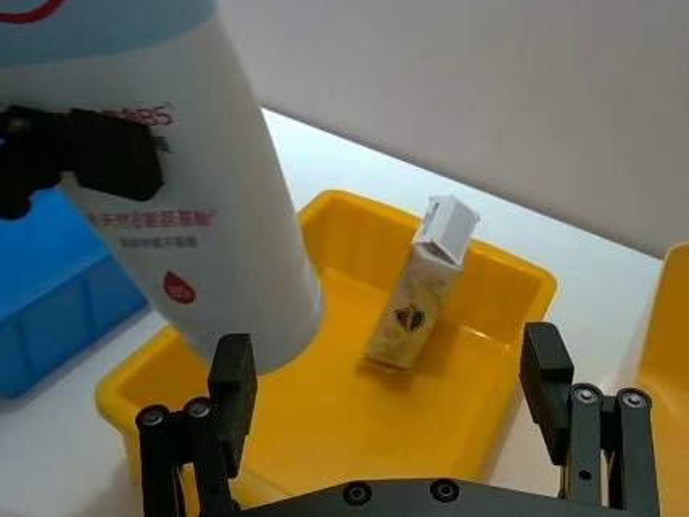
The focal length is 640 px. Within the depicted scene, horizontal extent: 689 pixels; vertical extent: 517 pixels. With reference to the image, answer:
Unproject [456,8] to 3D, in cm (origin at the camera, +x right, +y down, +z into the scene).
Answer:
(9.8, -21.8, 54.6)

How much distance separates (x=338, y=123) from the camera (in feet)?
2.233

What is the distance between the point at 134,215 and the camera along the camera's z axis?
0.157 meters

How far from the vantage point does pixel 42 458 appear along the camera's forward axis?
359mm

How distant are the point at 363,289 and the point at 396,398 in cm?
10.3

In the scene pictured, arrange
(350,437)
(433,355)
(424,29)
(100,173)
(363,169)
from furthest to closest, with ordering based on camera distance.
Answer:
(363,169) → (424,29) → (433,355) → (350,437) → (100,173)

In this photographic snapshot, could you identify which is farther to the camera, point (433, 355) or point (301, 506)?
point (433, 355)

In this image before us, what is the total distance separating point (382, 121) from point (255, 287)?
1.653 feet

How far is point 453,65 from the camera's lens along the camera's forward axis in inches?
22.79

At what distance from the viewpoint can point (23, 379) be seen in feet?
1.258

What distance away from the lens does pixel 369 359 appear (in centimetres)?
43.5

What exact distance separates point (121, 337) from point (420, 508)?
36.1 cm

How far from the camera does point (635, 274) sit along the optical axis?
0.553m

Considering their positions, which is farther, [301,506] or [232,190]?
[232,190]

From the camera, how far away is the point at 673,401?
43.9cm

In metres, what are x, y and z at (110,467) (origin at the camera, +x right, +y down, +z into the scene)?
(-0.131, 0.118, 0.359)

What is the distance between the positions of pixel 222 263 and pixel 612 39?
44.7 centimetres

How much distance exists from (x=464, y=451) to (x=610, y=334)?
23.5 centimetres

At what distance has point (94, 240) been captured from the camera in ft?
1.648

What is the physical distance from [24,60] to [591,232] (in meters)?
0.556

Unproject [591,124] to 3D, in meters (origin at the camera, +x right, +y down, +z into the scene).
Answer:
(0.216, -0.117, 0.545)

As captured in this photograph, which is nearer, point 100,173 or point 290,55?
point 100,173

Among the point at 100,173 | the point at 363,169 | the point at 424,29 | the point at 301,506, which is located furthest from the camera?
the point at 363,169
